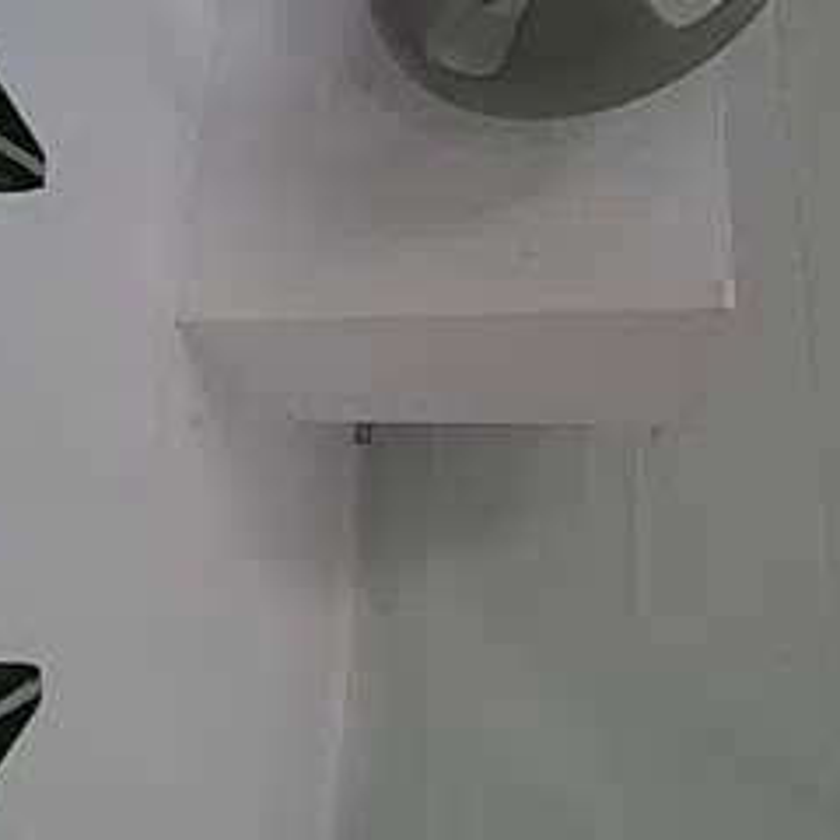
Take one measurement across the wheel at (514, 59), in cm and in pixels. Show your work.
Real span ≈ 20.3 cm
Edge pixels: (393, 59), (712, 59)
Span in the image = 712 − 393 = 319 px
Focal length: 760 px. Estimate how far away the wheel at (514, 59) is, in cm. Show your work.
Depth = focal length × real span ÷ span in the image = 760 × 20.3 ÷ 319 = 48.4 cm
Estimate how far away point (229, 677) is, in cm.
67.8
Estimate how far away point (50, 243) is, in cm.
44.5
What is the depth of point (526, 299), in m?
0.530
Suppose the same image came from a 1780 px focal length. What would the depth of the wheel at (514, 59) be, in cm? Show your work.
Depth = focal length × real span ÷ span in the image = 1780 × 20.3 ÷ 319 = 113.3 cm
